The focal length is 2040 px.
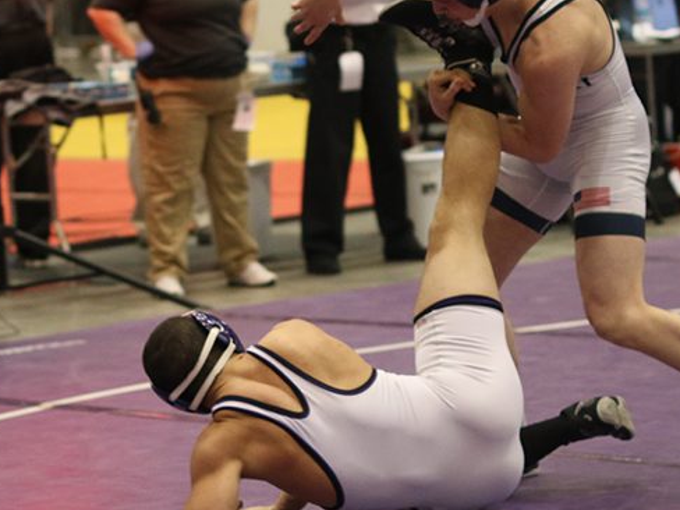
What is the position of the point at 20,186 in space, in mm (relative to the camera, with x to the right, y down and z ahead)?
(-1759, -379, 11188)

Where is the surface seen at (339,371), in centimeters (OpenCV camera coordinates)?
(0, 29, 508)

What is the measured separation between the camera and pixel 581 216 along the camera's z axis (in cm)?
553

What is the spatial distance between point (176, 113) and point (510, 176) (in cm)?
411

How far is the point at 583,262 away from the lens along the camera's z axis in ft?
18.2

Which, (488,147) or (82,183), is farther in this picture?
(82,183)

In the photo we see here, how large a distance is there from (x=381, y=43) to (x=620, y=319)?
5033mm

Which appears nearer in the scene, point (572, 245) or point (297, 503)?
point (297, 503)

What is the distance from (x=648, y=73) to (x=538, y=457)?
263 inches

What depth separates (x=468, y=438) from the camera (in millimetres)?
5153

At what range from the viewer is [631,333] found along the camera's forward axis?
547 centimetres

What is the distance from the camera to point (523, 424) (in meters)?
6.24

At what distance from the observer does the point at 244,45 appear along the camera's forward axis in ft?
32.4

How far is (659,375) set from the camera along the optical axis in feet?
23.8

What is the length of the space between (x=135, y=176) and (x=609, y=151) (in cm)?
604

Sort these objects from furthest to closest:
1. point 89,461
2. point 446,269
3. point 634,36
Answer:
point 634,36 > point 89,461 > point 446,269

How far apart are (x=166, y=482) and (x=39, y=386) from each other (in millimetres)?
1737

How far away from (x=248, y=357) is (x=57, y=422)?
2.11m

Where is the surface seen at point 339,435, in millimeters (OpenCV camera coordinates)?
(-2, 443, 5028)

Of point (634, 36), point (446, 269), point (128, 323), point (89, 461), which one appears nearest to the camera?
point (446, 269)

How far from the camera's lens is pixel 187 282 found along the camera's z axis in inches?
402

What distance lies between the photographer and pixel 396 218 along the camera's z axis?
10569mm

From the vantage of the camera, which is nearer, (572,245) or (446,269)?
(446,269)
